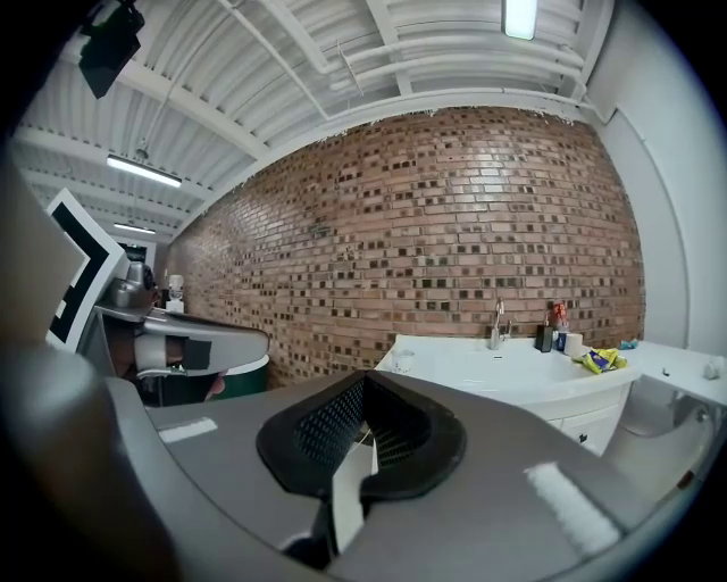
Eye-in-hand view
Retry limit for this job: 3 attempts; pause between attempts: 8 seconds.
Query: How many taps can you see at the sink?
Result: One tap
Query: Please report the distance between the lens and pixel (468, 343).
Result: I'd say 30.4 in.
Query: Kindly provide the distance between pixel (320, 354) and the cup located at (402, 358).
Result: They're about 31.3 in apart.
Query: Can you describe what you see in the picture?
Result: A wide-angle view past a grey and black gripper shows a white sink with a tap and some bottles beside it, in front of a brick wall under a white ceiling.
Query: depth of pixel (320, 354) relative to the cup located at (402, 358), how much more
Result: That's about 24.7 in.
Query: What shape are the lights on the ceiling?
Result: Long and rectangular
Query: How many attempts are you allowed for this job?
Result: I'm allowed 3 attempts for this job.
